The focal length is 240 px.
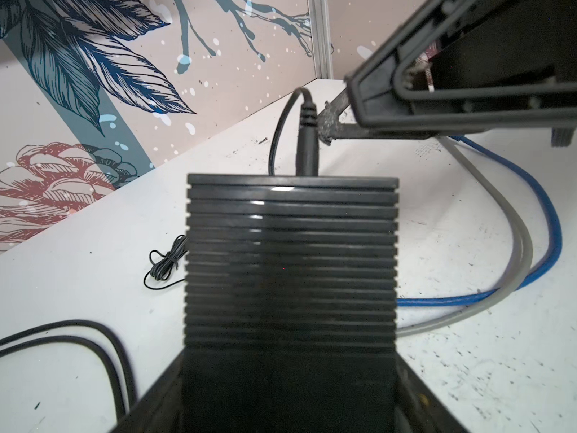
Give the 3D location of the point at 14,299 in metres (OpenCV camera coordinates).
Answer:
(-0.350, 0.099, 0.309)

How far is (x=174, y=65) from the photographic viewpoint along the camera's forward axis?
1.672 ft

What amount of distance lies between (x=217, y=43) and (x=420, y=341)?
644 mm

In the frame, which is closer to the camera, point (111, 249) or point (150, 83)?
point (111, 249)

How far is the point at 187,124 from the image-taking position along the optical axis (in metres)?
0.563

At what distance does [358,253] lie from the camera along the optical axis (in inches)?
2.86

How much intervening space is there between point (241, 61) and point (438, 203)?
55.7 cm

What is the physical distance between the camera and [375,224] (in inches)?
2.86

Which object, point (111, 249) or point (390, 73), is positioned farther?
point (111, 249)

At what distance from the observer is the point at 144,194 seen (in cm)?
43.5

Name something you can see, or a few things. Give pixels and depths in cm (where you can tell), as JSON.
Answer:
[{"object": "plug", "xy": [307, 146]}, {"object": "switch", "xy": [290, 243], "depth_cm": 7.2}]

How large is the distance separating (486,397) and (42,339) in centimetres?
39.3

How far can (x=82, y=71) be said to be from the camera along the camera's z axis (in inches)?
16.51

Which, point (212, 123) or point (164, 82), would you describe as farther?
point (212, 123)

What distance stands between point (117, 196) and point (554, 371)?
23.00 inches

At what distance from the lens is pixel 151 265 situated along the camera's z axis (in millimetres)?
302

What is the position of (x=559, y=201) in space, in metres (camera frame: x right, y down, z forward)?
(0.278, -0.015, 0.251)

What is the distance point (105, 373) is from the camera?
218 mm
